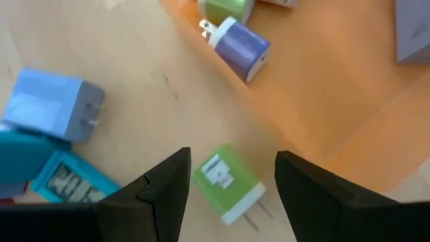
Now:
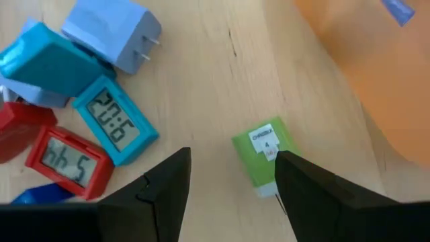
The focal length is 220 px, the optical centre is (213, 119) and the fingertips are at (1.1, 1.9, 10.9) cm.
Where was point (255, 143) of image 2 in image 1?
[208, 175]
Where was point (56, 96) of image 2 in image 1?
[13, 184]
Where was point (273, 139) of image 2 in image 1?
[223, 167]
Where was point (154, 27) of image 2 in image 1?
[96, 94]
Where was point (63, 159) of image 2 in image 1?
out of view
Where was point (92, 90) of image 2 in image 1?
[48, 168]
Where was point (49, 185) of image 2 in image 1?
out of view
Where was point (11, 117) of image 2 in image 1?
out of view
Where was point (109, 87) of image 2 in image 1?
[66, 159]
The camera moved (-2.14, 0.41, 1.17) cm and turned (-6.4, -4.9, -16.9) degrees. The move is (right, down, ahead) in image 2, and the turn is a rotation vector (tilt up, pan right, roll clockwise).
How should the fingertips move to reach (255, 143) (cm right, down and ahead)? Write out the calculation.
In image 1: (208, 175)
Lens distortion: small
With the camera's turn undone = (208, 175) rotated by (6.4, 4.9, 16.9) degrees = (214, 149)
Shift in x = 214 - 255 = -41 px
Pixels from centre = 214 - 213 = 1 px
Depth = (focal length * move right - pixels from centre * move ahead) / shift = (220 * (-2.14) - 1 * 1.17) / (-41) = (-470.8 - 1.17) / (-41) = -471.97 / (-41) = 11.5 cm
Right of the camera = (x - centre x) * depth / focal length = (255 - 213) * 11.5 / 220 = 2.2 cm
Down from the camera = (y - centre y) * depth / focal length = (143 - 119) * 11.5 / 220 = 1.3 cm
From the fingertips = (right, down, depth) - fingertips = (2.2, 1.3, 11.5) - (1.1, 1.9, 10.9) = (1.1, -0.6, 0.6) cm
Between the fingers? maybe
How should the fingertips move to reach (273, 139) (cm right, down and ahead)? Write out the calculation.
In image 1: (223, 167)
Lens distortion: small
With the camera's turn undone = (223, 167) rotated by (6.4, 4.9, 16.9) degrees = (231, 146)
Shift in x = 231 - 273 = -42 px
Pixels from centre = 231 - 213 = 18 px
Depth = (focal length * move right - pixels from centre * move ahead) / shift = (220 * (-2.14) - 18 * 1.17) / (-42) = (-470.8 - 21.06) / (-42) = -491.86 / (-42) = 11.7 cm
Right of the camera = (x - centre x) * depth / focal length = (273 - 213) * 11.7 / 220 = 3.2 cm
Down from the camera = (y - centre y) * depth / focal length = (139 - 119) * 11.7 / 220 = 1.1 cm
From the fingertips = (right, down, depth) - fingertips = (3.2, 1.1, 11.7) - (1.1, 1.9, 10.9) = (2.1, -0.8, 0.8) cm
Between the fingers? maybe
